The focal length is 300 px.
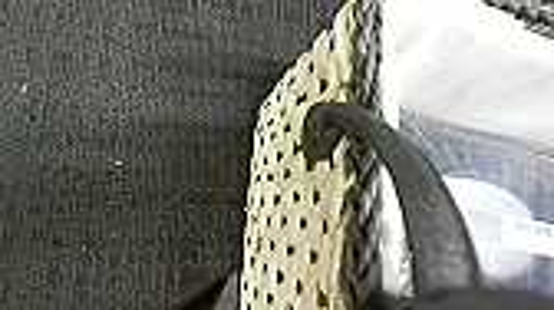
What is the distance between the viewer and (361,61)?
0.130 metres

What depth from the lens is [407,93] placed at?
0.723ft

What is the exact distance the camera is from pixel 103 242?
0.228 metres

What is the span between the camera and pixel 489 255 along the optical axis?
0.256 m

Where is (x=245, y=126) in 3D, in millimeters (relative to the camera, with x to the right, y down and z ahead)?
(-26, -35, 284)

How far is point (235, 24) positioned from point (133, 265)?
24.4 cm

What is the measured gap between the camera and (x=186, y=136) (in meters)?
0.265

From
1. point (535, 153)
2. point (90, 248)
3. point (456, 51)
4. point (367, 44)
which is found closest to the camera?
point (367, 44)

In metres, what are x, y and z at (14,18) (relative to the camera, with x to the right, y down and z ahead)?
(-0.210, -0.118, 0.239)

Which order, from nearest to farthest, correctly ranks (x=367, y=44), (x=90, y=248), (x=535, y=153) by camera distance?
(x=367, y=44) < (x=90, y=248) < (x=535, y=153)

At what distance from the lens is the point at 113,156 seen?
9.57 inches

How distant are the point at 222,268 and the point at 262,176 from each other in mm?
87

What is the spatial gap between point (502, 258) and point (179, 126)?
308 mm

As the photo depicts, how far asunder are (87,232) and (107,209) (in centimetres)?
2.1

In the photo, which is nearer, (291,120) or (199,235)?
(291,120)

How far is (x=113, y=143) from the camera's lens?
0.245 m

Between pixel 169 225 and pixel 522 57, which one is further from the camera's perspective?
pixel 169 225

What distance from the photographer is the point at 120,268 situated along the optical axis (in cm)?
22.8

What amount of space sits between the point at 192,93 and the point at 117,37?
82 millimetres

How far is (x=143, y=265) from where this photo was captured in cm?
23.3

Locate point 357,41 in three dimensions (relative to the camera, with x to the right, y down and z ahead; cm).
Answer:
(3.8, -5.5, 13.2)

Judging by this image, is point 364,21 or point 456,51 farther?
point 456,51

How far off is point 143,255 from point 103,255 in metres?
0.028
